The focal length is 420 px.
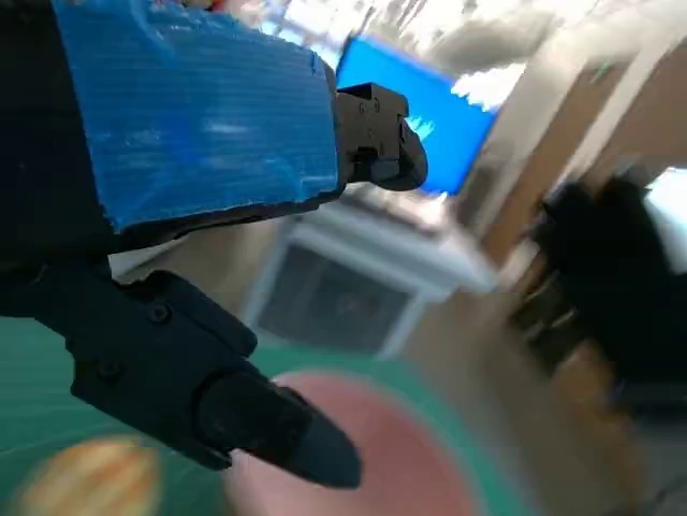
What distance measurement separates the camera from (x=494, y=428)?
1.991 m

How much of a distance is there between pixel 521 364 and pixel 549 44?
10.203 feet

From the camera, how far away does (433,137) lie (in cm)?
136.2

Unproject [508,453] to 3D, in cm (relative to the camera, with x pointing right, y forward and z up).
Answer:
(74.0, 186.1, -85.6)

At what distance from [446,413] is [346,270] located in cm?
95.8

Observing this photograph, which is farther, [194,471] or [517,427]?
[517,427]

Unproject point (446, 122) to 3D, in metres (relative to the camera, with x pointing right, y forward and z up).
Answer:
(0.333, 1.346, 0.444)

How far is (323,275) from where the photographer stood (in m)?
1.540

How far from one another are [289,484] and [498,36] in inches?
180.22

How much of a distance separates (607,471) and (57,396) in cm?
245.5

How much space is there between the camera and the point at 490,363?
2.611 metres

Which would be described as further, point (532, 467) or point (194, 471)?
point (532, 467)

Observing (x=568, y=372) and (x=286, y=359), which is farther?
(x=568, y=372)

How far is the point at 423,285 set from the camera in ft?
4.353

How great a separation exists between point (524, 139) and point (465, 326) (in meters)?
2.338

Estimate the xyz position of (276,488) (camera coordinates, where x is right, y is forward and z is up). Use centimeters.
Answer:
(-5.7, 36.2, -19.7)

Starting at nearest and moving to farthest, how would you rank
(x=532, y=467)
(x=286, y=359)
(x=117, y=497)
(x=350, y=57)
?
(x=117, y=497)
(x=286, y=359)
(x=350, y=57)
(x=532, y=467)

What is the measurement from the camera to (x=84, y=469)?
0.271 metres

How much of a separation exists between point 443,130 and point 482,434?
1367mm

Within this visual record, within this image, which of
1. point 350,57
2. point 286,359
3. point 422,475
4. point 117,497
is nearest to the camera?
point 117,497

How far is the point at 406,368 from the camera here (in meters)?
0.683

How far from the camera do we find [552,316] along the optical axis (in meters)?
2.871

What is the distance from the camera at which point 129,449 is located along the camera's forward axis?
29.4 centimetres
